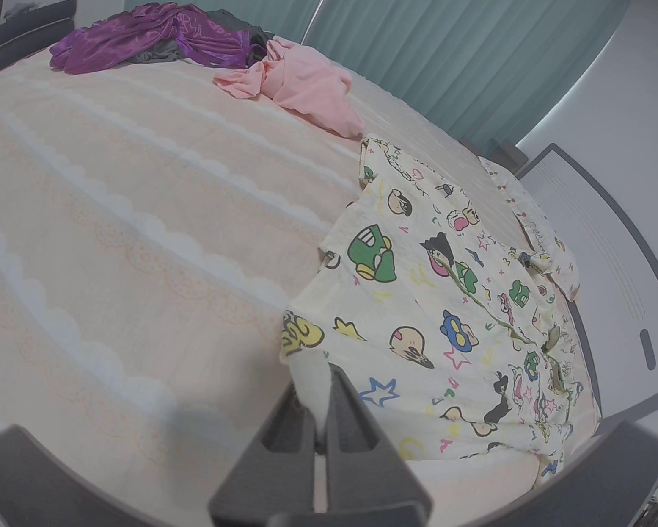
(1) What's the range from the camera to the spot at pixel (512, 190)? Answer in inches. Format: JSON
Solution: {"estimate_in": 30.3}
(2) is the spot at pixel (475, 146) behind the spot at pixel (162, 213) depth-wise
Format: JSON
Solution: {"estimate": true}
(3) Which is nearest the camera out of the spot at pixel (387, 299) and the spot at pixel (260, 167)? Format: JSON
Solution: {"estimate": "spot at pixel (387, 299)"}
(4) The spot at pixel (138, 115) and the spot at pixel (300, 66): which one is nearer to the camera? Format: JSON
Solution: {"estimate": "spot at pixel (138, 115)"}
(5) For the log: distance between the spot at pixel (475, 146) and the spot at pixel (387, 299)? Answer in inches. Format: JSON
Solution: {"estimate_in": 73.2}
